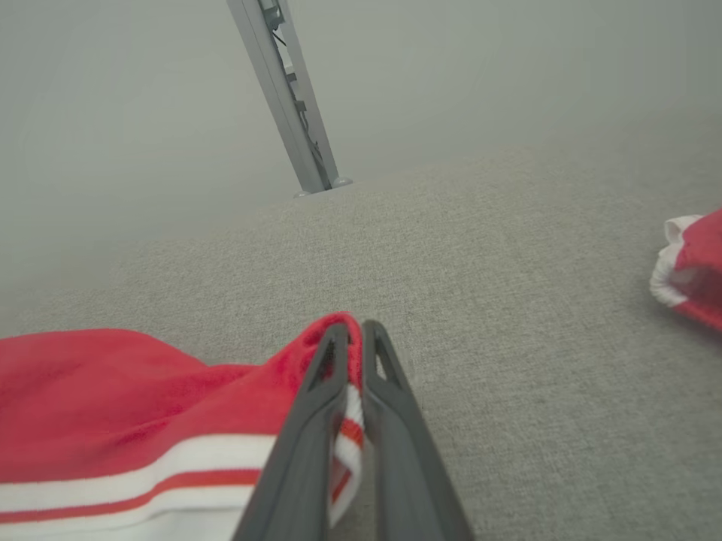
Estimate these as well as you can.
Assess if the spot at pixel (x=631, y=322) is at a larger distance from the camera than the spot at pixel (x=573, y=203). (Y/N) N
camera to the spot at pixel (x=40, y=297) distance pls
I need it in metres. The depth is 0.31 meters.
Which one is closer up, the spot at pixel (x=256, y=240) or the spot at pixel (x=558, y=241)? The spot at pixel (x=558, y=241) is the nearer one.
